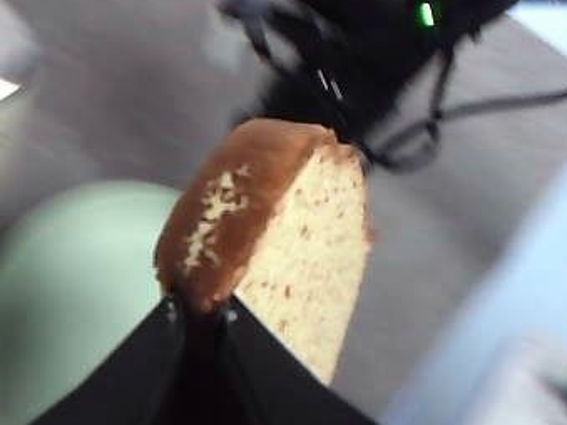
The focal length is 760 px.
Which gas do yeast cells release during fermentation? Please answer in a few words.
Carbon dioxide
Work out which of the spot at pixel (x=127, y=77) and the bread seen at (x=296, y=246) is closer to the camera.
the bread seen at (x=296, y=246)
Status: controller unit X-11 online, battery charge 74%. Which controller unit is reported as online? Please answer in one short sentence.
The controller unit reported as online is X-11.
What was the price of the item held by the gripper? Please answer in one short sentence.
The price cannot be determined from the photo.
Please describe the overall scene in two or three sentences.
A dark gripper holds a piece of bread or cake with a brown crust and a pale, speckled interior. Behind it, a blurred pale green round object rests on a greyish surface. Dark equipment with a cable and a small green light is visible near the top, and a light blue area lies on the right.
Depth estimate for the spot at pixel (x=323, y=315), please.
17.6 centimetres
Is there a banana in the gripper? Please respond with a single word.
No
